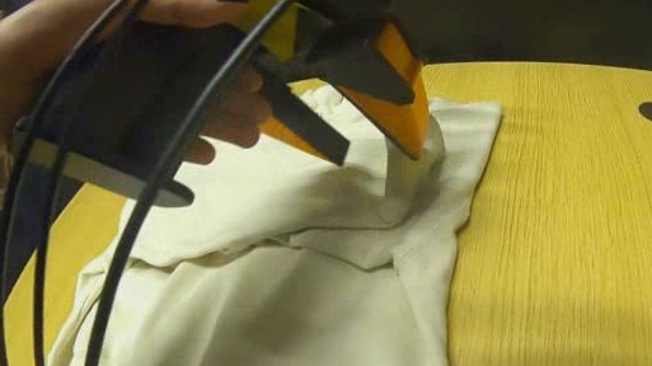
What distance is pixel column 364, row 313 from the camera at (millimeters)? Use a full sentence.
From where the picture was taken, pixel column 364, row 313 is about 259 millimeters away.
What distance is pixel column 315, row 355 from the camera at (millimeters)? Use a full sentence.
From where the picture was taken, pixel column 315, row 355 is about 244 millimeters away.
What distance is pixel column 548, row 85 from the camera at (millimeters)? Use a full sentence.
From where the picture was taken, pixel column 548, row 85 is about 463 millimeters away.
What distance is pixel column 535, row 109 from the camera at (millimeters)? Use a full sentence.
From where the picture was taken, pixel column 535, row 109 is about 417 millimeters away.
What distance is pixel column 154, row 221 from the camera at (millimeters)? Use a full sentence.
From where the picture was taken, pixel column 154, row 221 is about 414 millimeters away.
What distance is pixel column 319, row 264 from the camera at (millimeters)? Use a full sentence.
From where the picture was taken, pixel column 319, row 264 is about 308 millimeters away.
